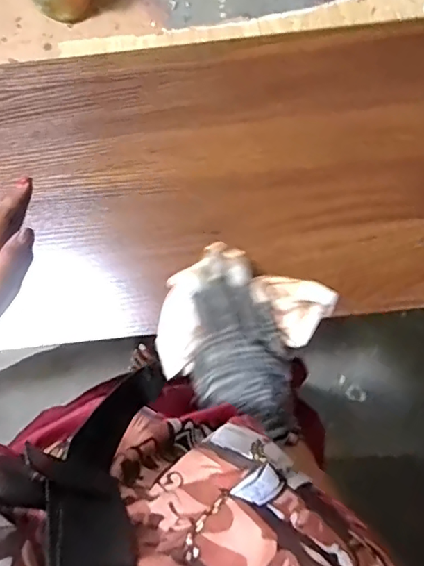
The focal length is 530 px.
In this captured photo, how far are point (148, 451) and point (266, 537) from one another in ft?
0.33

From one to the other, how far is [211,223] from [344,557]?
357 mm

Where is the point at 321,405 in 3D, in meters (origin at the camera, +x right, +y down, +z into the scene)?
(0.285, 0.308, 1.421)

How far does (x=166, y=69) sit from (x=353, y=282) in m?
0.31

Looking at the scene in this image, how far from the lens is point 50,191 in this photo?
22.06 inches

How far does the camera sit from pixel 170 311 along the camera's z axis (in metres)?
0.52

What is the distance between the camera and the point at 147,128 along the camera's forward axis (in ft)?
1.84

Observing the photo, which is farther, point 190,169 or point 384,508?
point 384,508

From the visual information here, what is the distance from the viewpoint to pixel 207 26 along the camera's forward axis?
59.5cm

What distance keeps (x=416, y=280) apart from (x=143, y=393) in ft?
1.07

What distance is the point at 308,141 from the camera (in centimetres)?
55.9

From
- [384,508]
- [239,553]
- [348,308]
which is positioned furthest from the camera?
[384,508]

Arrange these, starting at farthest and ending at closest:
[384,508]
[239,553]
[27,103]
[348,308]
[384,508] > [27,103] > [348,308] > [239,553]

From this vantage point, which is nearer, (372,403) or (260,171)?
(260,171)

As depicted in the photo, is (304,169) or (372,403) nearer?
(304,169)

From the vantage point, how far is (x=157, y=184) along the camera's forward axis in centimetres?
55.4

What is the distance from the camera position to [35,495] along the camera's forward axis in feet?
0.78

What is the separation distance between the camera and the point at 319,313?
0.52 m

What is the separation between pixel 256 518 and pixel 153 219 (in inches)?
14.29

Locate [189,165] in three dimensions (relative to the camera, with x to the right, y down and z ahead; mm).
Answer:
(-24, -128, 553)

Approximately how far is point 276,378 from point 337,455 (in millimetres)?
1023

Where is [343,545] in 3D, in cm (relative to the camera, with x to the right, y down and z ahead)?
(5.7, 11.2, 24.7)

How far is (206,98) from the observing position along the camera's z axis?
0.56 meters
